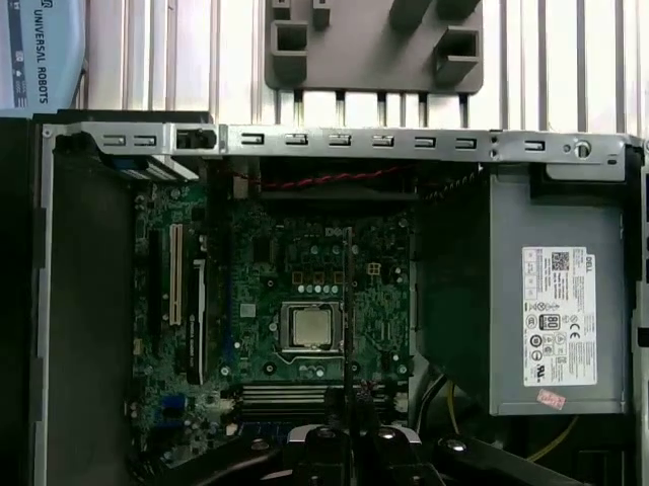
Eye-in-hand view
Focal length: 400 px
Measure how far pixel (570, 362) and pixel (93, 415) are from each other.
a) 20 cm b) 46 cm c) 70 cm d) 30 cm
d
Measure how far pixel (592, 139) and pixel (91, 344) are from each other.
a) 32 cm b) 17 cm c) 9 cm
a
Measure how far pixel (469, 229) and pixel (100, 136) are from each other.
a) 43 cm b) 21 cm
b
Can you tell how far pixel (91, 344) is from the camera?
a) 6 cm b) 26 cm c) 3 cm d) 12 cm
b
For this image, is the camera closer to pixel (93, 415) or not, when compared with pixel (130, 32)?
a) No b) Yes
b
